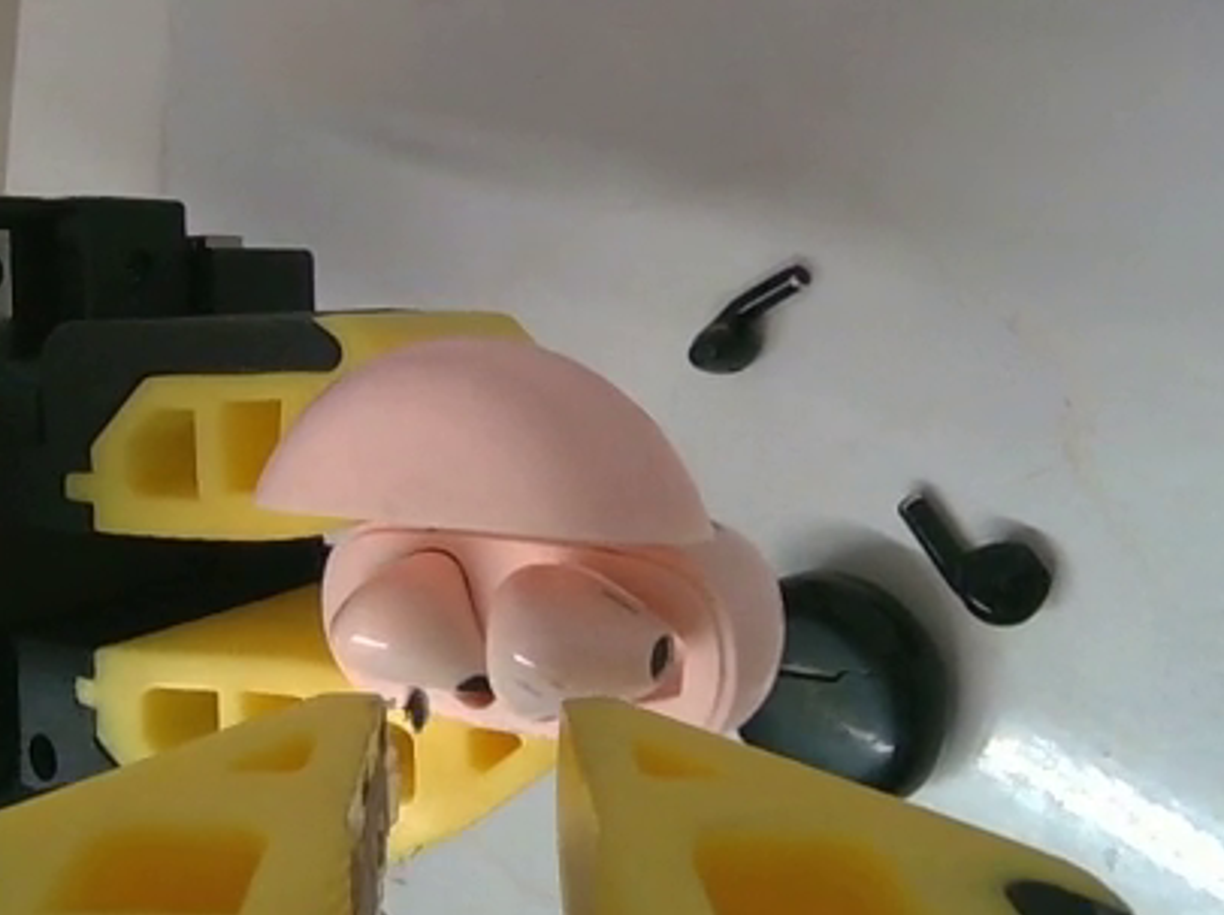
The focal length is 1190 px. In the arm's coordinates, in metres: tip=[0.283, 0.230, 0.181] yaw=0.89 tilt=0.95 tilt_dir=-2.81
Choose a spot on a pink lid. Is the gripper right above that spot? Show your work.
Pink lid: pixel (494, 436)
Where the gripper would land: (678, 684)
Gap right in the image ≈ -0.007 m
Gap up in the image ≈ 0.024 m
Image right, in the arm's axes = (cos(yaw), sin(yaw)) = (cos(0.89), sin(0.89)) = (0.629, 0.777)
Image up, in the arm's axes = (-sin(yaw), cos(yaw)) = (-0.777, 0.629)
Move = gap right · image right + gap up · image up = -0.007 · (0.629, 0.777) + 0.024 · (-0.777, 0.629) = (-0.023, 0.010) m
New position = tip + move = (0.283, 0.230) + (-0.023, 0.010) = (0.260, 0.240) m
Length of the move = √((-0.023)² + 0.010²) = 0.025 m
Lined up (within 0.02 m)? 0.025 ≥ 0.02, so no
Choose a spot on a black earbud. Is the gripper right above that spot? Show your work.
Black earbud: pixel (726, 345)
Where the gripper would land: (678, 684)
Gap right in the image ≈ -0.098 m (as if seen from straight overhead; perspective puts the point's pixel right of the landing spot)
Gap up in the image ≈ 0.026 m
Image right, in the arm's axes = (cos(yaw), sin(yaw)) = (cos(0.89), sin(0.89)) = (0.629, 0.777)
Image up, in the arm's axes = (-sin(yaw), cos(yaw)) = (-0.777, 0.629)
Move = gap right · image right + gap up · image up = -0.098 · (0.629, 0.777) + 0.026 · (-0.777, 0.629) = (-0.082, -0.060) m
New position = tip + move = (0.283, 0.230) + (-0.082, -0.060) = (0.201, 0.170) m
Length of the move = √((-0.082)² + (-0.060)²) = 0.102 m
Lined up (within 0.02 m)? 0.102 ≥ 0.02, so no
